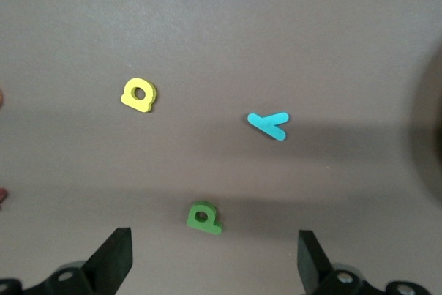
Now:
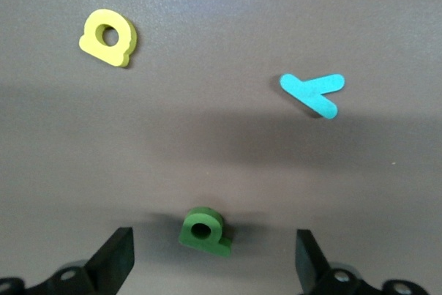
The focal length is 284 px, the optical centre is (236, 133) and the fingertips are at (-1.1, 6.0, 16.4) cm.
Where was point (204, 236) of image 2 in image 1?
[203, 220]
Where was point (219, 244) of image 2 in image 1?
[214, 225]
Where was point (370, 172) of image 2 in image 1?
[313, 174]
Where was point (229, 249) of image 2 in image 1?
[221, 228]
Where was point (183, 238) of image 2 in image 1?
[189, 221]
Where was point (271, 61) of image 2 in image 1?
[242, 104]
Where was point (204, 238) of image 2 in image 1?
[203, 221]
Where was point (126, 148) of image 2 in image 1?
[150, 163]
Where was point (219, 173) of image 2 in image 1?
[212, 178]
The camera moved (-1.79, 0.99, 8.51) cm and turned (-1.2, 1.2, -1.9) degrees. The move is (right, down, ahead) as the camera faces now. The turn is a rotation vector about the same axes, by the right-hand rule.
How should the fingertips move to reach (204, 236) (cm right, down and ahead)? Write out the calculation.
Match in image 1: (203, 220)
Lens distortion: small
With the camera's turn undone = (203, 220) rotated by (1.2, -1.2, 1.9) degrees = (194, 213)
Shift in y = 213 - 236 = -23 px
Pixels from centre = 213 - 133 = 80 px
Depth = (focal length × move down - pixels from centre × move ahead) / shift = (284 × 0.99 - 80 × 8.51) / (-23) = (281.16 - 680.8) / (-23) = -399.64 / (-23) = 17.4 cm
Right of the camera = (x - centre x) × depth / focal length = (204 - 236) × 17.4 / 284 = -2.0 cm
Down from the camera = (y - centre y) × depth / focal length = (236 - 133) × 17.4 / 284 = 6.3 cm
From the fingertips = (right, down, depth) - fingertips = (-2.0, 6.3, 17.4) - (-1.1, 6.0, 16.4) = (-0.9, 0.3, 1.0) cm
If I closed now, would that point be between the fingertips? maybe
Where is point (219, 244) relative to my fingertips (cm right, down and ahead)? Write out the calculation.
Match in image 1: (214, 225)
Lens distortion: small
With the camera's turn undone = (214, 225) rotated by (1.2, -1.2, 1.9) degrees = (205, 218)
Shift in y = 218 - 244 = -26 px
Pixels from centre = 218 - 133 = 85 px
Depth = (focal length × move down - pixels from centre × move ahead) / shift = (284 × 0.99 - 85 × 8.51) / (-26) = (281.16 - 723.35) / (-26) = -442.19 / (-26) = 17.0 cm
Right of the camera = (x - centre x) × depth / focal length = (219 - 236) × 17.0 / 284 = -1.0 cm
Down from the camera = (y - centre y) × depth / focal length = (244 - 133) × 17.0 / 284 = 6.6 cm
From the fingertips = (right, down, depth) - fingertips = (-1.0, 6.6, 17.0) - (-1.1, 6.0, 16.4) = (0.1, 0.6, 0.6) cm
If I closed now, would that point be between the fingertips? maybe
